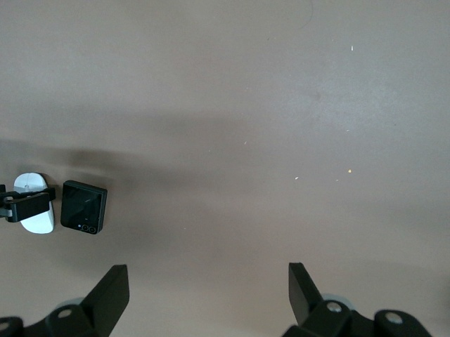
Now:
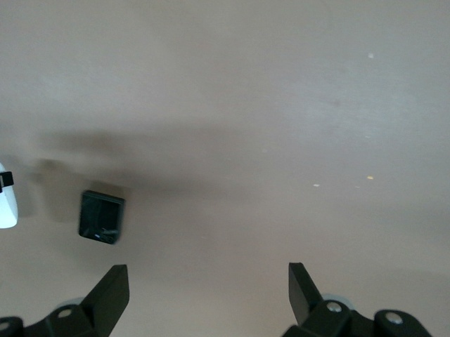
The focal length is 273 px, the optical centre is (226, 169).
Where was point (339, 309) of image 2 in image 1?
on the gripper
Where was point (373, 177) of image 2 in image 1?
[353, 171]
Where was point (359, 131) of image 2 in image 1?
[340, 124]
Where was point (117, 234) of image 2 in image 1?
[100, 225]
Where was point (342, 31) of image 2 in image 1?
[323, 23]
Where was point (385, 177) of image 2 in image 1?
[365, 171]
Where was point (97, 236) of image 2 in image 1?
[79, 226]
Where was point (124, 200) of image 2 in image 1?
[106, 190]
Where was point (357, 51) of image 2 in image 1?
[338, 44]
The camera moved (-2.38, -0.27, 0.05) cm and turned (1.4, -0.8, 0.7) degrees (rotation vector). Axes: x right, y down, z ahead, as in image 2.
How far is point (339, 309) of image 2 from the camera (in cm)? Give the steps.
Same point in image 1: it moves with the camera, so can't triangulate
Estimated depth ≈ 10.1 cm
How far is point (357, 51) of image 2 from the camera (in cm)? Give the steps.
Same point in image 1: (338, 44)
Lens distortion: small
Without the rotation = (338, 44) rotated by (-1.4, 0.8, -0.7) degrees = (340, 50)
Shift in x = 340 − 357 = -17 px
Pixels from centre = 340 − 226 = 114 px
Depth = (focal length × move right − pixels from centre × move ahead) / shift = (273 × (-2.38) − 114 × 0.05) / (-17) = (-649.74 − 5.7) / (-17) = -655.44 / (-17) = 38.6 cm
